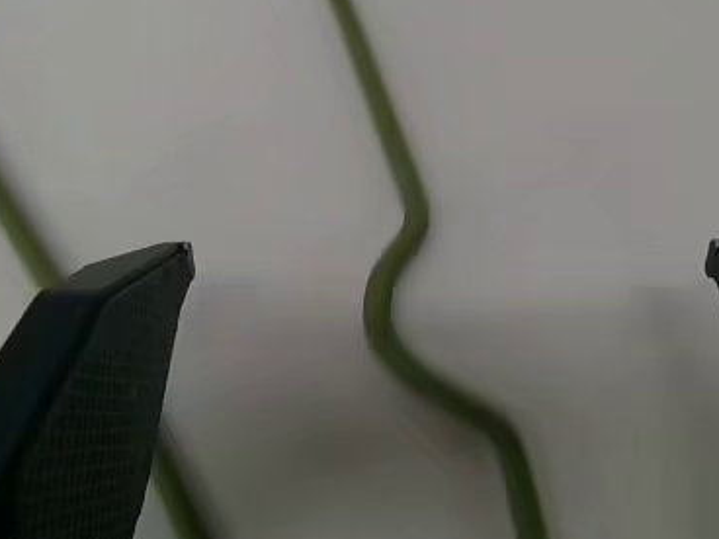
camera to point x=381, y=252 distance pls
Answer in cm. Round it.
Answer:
Around 13 cm.
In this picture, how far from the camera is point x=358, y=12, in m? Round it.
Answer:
Maybe 0.16 m.
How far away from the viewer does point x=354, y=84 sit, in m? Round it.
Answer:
Roughly 0.15 m.
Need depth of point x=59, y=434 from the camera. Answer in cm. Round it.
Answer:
The depth is 7 cm.
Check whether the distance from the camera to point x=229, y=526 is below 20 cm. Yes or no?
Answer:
Yes.
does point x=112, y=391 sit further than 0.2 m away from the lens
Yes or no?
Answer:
No.
